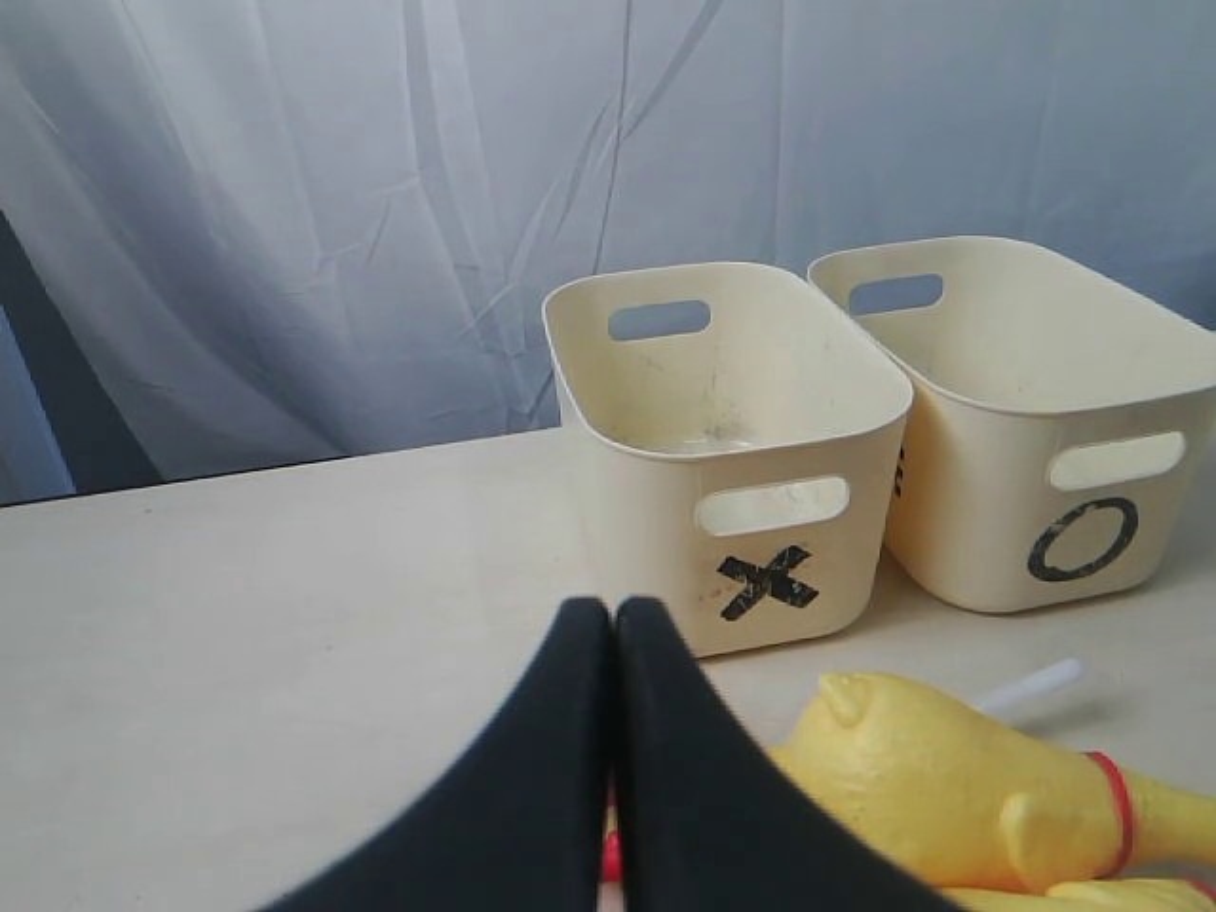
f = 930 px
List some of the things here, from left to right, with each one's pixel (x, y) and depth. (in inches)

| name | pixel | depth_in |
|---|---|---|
| cream plastic bin | [732, 434] | 27.9 |
| yellow plush toy | [949, 793] | 12.9 |
| white plastic stick | [1059, 675] | 18.8 |
| cream plastic bin | [1061, 420] | 18.3 |

